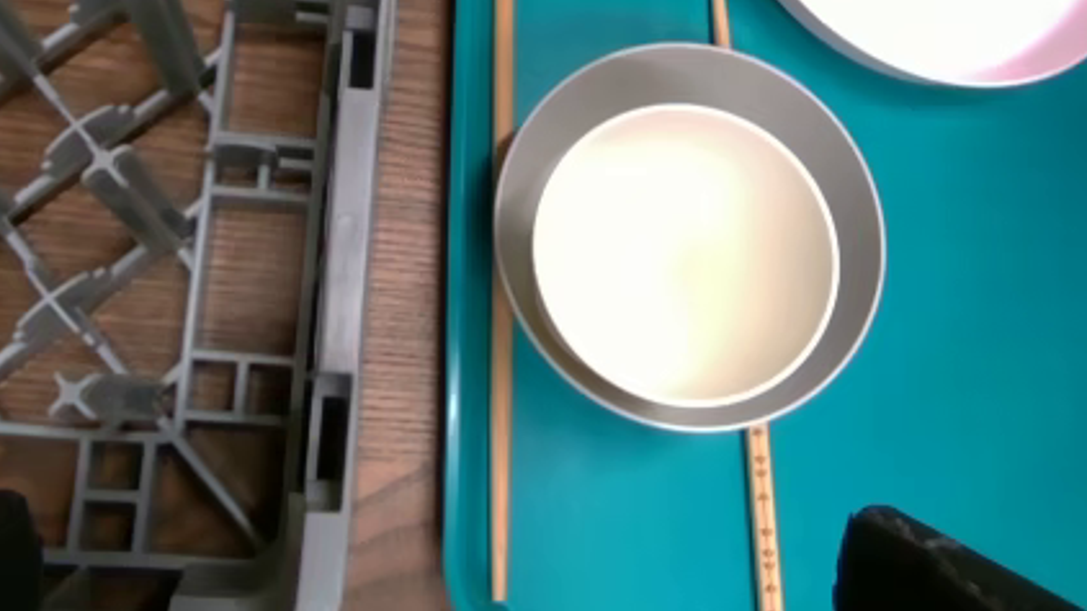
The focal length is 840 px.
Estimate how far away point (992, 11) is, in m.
0.339
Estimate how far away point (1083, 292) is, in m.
0.326
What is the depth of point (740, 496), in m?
0.289
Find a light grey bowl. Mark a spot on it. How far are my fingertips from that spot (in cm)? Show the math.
Where the fingertips would meet: at (435, 539), depth ≈ 9.5 cm
Light grey bowl: at (673, 73), depth ≈ 26.0 cm
Ahead = object depth − fingertip depth = 26.0 − 9.5 = 16.5 cm
Right of the fingertips ≈ 7.2 cm
Down from the fingertips ≈ -8.6 cm
Straight-line distance = √(ahead² + right² + down²) = √(16.5² + 7.2² + (-8.6)²) = 20.0 cm
